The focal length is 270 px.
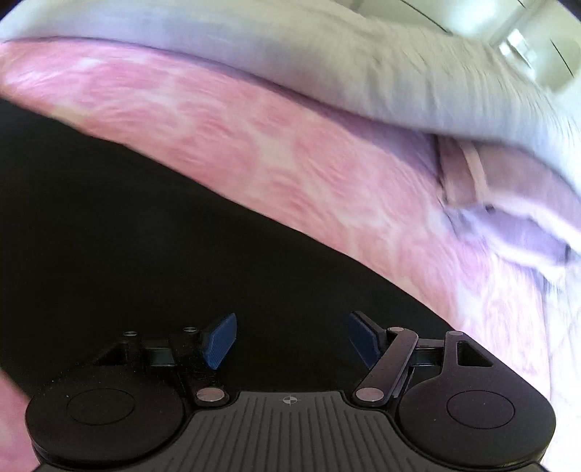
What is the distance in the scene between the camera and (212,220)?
9.08 inches

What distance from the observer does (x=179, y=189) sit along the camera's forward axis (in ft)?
0.763

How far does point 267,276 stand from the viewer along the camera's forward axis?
22.8 centimetres

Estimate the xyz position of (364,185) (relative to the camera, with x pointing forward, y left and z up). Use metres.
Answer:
(0.337, -0.108, 0.093)

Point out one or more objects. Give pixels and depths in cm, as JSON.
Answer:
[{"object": "grey pillow", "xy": [327, 65], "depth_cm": 30.5}]

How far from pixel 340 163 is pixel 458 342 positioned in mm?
304

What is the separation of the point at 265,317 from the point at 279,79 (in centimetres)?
32.6

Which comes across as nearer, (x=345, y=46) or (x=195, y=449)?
(x=195, y=449)

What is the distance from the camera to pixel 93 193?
7.98 inches

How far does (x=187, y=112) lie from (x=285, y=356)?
0.303 meters

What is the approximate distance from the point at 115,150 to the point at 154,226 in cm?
10.9

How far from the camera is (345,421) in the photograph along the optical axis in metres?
0.049

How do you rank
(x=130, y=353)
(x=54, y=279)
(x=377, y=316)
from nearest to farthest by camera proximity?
(x=130, y=353) → (x=54, y=279) → (x=377, y=316)

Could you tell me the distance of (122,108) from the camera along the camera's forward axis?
264 mm

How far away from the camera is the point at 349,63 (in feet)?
0.984

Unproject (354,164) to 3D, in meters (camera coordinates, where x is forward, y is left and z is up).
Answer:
(0.348, -0.099, 0.127)

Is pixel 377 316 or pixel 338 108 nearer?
pixel 377 316

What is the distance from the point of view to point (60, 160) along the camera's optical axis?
0.663 ft
